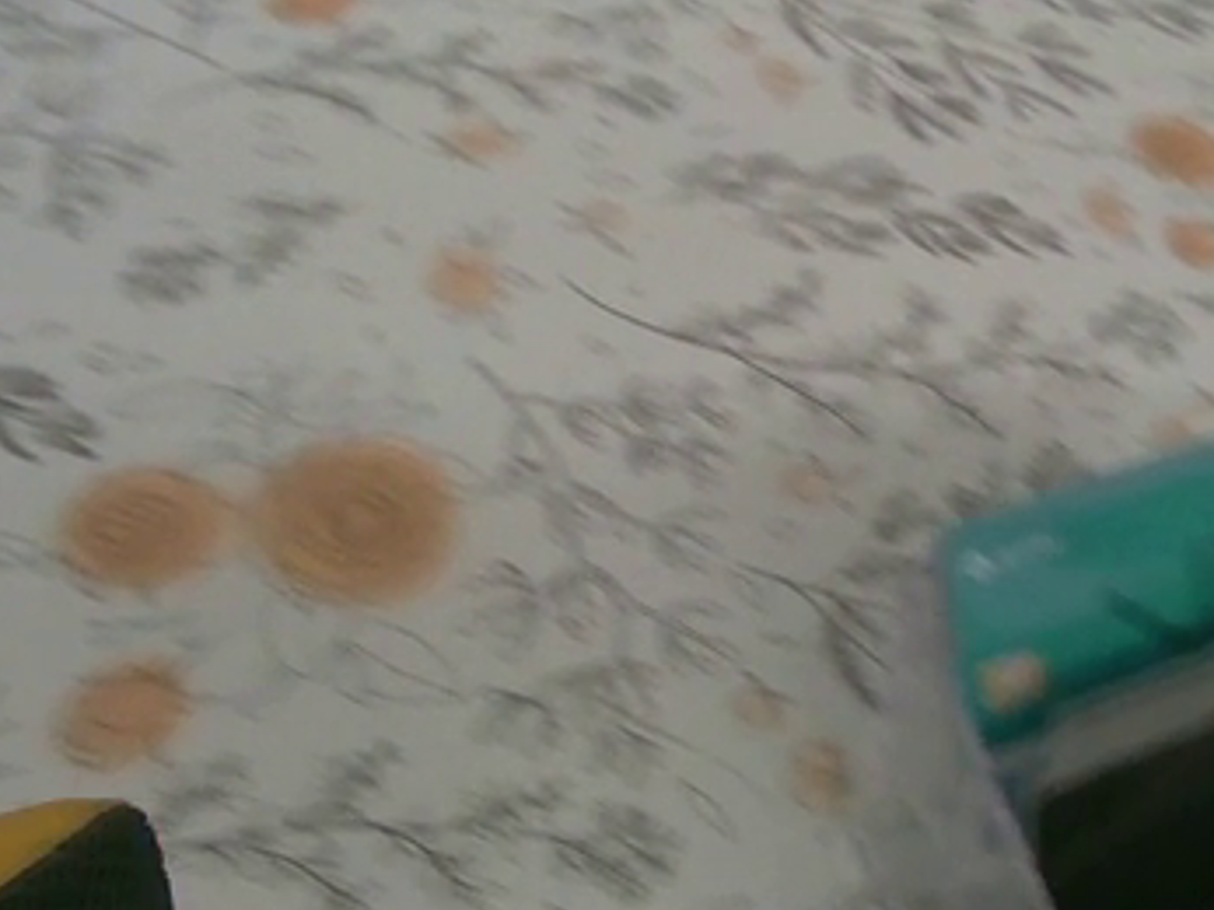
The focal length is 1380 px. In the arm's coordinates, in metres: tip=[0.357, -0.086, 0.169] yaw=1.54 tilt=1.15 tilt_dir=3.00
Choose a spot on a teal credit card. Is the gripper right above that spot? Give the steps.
Teal credit card: at (1124, 575)
Spot straight below the gripper: below the picture
Offset right in the picture ≈ 0.078 m
Offset up in the picture ≈ 0.089 m
Picture right, in the arm's axes = (cos(yaw), sin(yaw)) = (cos(1.54), sin(1.54)) = (0.031, 1.000)
Picture up, in the arm's axes = (-sin(yaw), cos(yaw)) = (-1.000, 0.031)
Move = offset right × picture right + offset up × picture up = 0.078 × (0.031, 1.000) + 0.089 × (-1.000, 0.031) = (-0.087, 0.081) m
Target = tip + move = (0.357, -0.086) + (-0.087, 0.081) = (0.270, -0.005) m
Distance to move = √((-0.087)² + 0.081²) = 0.119 m
Lined up (within 0.02 m)? 0.119 ≥ 0.02, so no
